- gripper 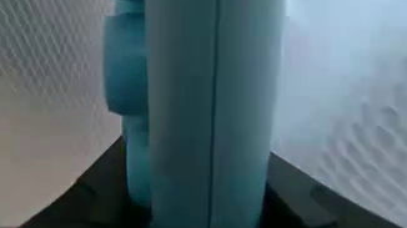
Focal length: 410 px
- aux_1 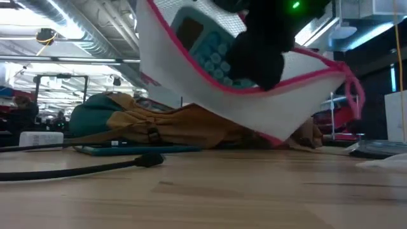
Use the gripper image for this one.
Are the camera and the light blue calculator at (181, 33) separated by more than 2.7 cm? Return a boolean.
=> True
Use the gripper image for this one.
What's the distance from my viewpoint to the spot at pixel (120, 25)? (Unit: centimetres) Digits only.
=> 6.8
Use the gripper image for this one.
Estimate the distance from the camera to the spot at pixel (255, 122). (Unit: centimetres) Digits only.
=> 6.3
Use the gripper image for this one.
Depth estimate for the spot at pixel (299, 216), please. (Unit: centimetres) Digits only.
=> 6.7
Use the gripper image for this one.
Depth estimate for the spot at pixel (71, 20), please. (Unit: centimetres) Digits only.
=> 23.8
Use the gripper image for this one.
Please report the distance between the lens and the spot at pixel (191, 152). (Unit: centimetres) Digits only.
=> 6.2
